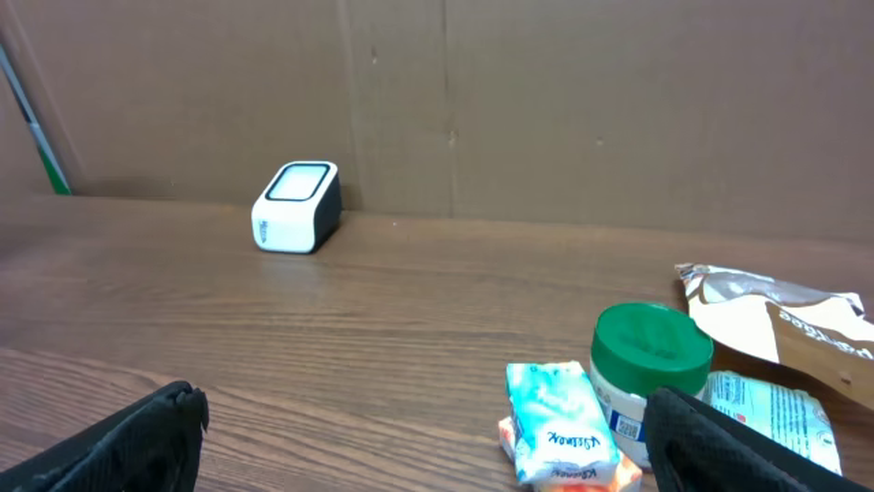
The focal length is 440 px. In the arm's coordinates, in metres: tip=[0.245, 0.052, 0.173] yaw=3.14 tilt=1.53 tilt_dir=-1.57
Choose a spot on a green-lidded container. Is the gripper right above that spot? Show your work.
Green-lidded container: pixel (650, 346)
Spot straight below the gripper: below the image
Error right in the image ~ 0.122 m
Error up in the image ~ 0.137 m
Image right, in the arm's axes = (cos(yaw), sin(yaw)) = (cos(3.14), sin(3.14)) = (-1.000, 0.002)
Image up, in the arm's axes = (-sin(yaw), cos(yaw)) = (-0.002, -1.000)
Move = error right * image right + error up * image up = 0.122 * (-1.000, 0.002) + 0.137 * (-0.002, -1.000) = (-0.122, -0.137) m
New position = tip + move = (0.245, 0.052) + (-0.122, -0.137) = (0.123, -0.085) m
Length of the move = sqrt((-0.122)**2 + (-0.137)**2) = 0.183 m
Lined up (within 0.02 m)? 0.183 >= 0.02, so no
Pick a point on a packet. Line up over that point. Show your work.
Packet: pixel (566, 446)
Spot straight below the gripper: below the image
Error right in the image ~ 0.064 m
Error up in the image ~ 0.095 m
Image right, in the arm's axes = (cos(yaw), sin(yaw)) = (cos(3.14), sin(3.14)) = (-1.000, 0.002)
Image up, in the arm's axes = (-sin(yaw), cos(yaw)) = (-0.002, -1.000)
Move = error right * image right + error up * image up = 0.064 * (-1.000, 0.002) + 0.095 * (-0.002, -1.000) = (-0.064, -0.095) m
New position = tip + move = (0.245, 0.052) + (-0.064, -0.095) = (0.181, -0.043) m
Length of the move = sqrt((-0.064)**2 + (-0.095)**2) = 0.115 m
Lined up before moving (within 0.02 m)? 0.115 >= 0.02, so no
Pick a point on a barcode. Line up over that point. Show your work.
Barcode: pixel (626, 425)
Spot straight below the gripper: below the image
Error right in the image ~ 0.107 m
Error up in the image ~ 0.117 m
Image right, in the arm's axes = (cos(yaw), sin(yaw)) = (cos(3.14), sin(3.14)) = (-1.000, 0.002)
Image up, in the arm's axes = (-sin(yaw), cos(yaw)) = (-0.002, -1.000)
Move = error right * image right + error up * image up = 0.107 * (-1.000, 0.002) + 0.117 * (-0.002, -1.000) = (-0.107, -0.117) m
New position = tip + move = (0.245, 0.052) + (-0.107, -0.117) = (0.138, -0.065) m
Length of the move = sqrt((-0.107)**2 + (-0.117)**2) = 0.159 m
Lined up before moving (within 0.02 m)? 0.159 >= 0.02, so no
